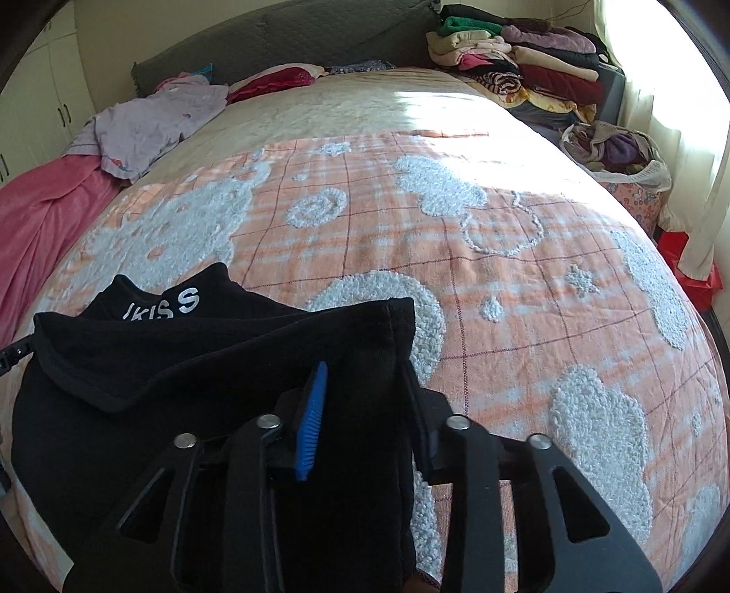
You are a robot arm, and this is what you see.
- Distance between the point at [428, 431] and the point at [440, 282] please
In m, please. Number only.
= 0.129
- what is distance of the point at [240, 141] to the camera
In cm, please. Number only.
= 48.7
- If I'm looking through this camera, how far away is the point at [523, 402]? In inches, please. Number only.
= 5.0
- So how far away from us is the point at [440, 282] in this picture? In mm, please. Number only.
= 185
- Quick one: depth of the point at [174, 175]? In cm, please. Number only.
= 44.5
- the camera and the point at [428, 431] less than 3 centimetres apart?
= No.
